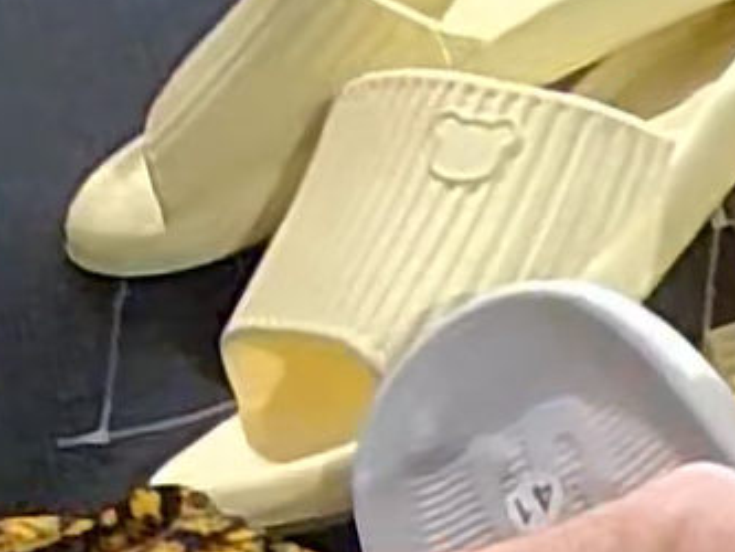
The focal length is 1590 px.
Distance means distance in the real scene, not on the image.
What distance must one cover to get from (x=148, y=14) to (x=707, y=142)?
347mm

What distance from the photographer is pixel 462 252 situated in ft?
1.295

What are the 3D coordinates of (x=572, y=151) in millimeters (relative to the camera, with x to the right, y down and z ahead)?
(52, -31, 397)

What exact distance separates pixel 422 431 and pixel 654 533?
12.8 centimetres

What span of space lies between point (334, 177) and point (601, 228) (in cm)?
8.0

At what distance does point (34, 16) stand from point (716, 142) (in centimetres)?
38.5

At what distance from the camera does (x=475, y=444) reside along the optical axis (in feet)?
1.131

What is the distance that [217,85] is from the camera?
0.502 metres

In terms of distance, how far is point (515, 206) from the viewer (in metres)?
0.394

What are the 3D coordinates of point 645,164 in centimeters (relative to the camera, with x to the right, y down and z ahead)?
(7.1, -2.9, 40.3)

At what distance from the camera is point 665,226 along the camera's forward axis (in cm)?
40.1

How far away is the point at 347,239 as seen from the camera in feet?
1.369

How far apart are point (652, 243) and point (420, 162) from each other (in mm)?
63

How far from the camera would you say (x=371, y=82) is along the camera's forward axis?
0.439 metres

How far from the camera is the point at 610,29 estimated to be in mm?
480

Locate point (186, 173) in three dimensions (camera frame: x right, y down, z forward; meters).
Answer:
(-0.056, -0.032, 0.503)

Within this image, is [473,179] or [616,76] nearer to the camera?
[473,179]

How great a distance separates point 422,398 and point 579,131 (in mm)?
93

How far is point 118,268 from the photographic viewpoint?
51.9 centimetres
